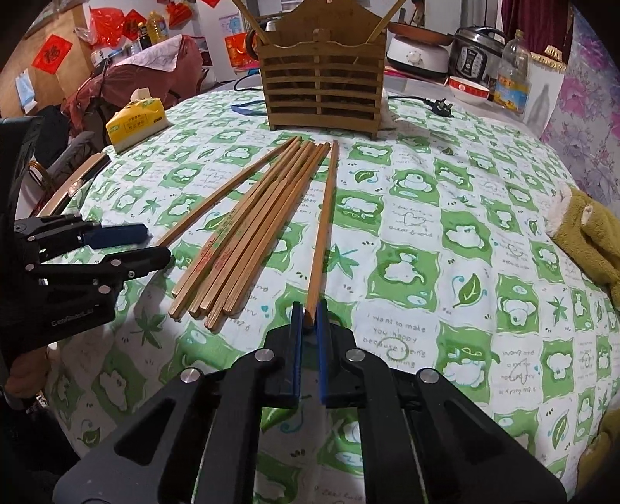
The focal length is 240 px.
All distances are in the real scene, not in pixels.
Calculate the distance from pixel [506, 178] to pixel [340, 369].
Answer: 28.8 cm
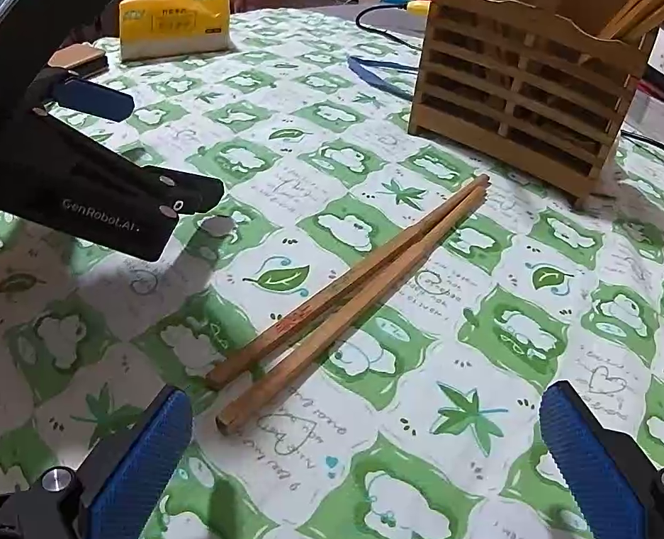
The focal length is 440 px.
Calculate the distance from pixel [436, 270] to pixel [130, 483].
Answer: 16.3 cm
